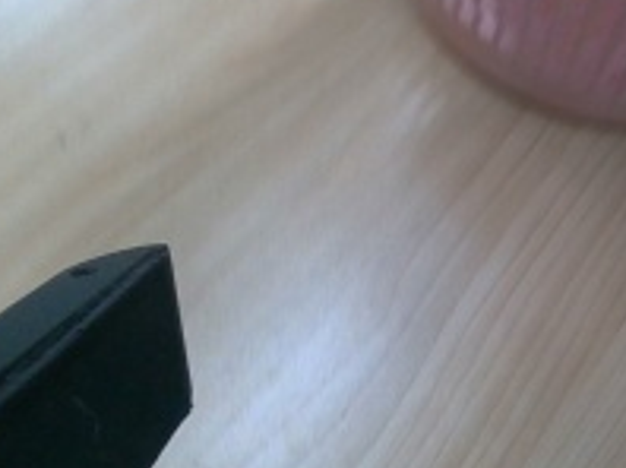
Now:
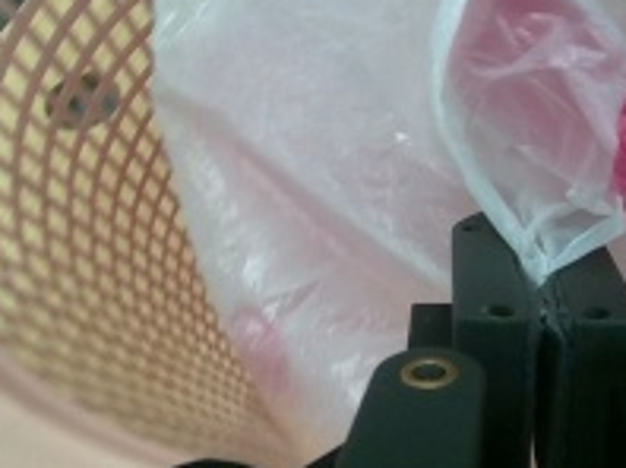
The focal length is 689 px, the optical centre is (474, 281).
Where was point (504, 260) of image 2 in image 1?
out of view
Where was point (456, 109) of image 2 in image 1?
out of view
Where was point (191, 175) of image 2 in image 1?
out of view
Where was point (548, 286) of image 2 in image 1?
out of view
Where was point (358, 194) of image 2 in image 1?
out of view
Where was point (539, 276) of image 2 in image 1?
out of view
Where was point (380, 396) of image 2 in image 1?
on the gripper
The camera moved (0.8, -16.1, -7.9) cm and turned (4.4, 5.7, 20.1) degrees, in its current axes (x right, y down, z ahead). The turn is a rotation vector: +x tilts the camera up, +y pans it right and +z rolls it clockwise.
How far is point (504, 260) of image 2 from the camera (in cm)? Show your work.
In image 1: out of view, so can't triangulate
Estimated depth ≈ 10.6 cm
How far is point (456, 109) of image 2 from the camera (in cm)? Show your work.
In image 1: out of view, so can't triangulate
Estimated depth ≈ 13.0 cm
